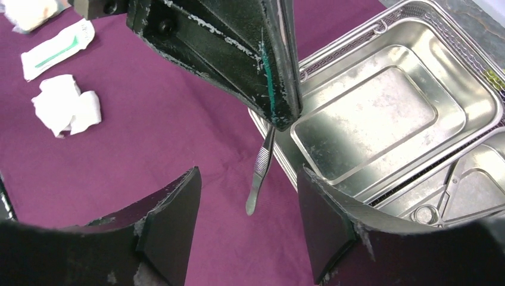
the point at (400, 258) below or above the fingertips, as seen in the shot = below
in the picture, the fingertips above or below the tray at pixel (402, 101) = below
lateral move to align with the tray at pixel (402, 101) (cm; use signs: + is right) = 20
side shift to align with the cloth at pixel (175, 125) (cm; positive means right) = -10
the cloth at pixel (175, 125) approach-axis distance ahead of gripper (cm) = 17
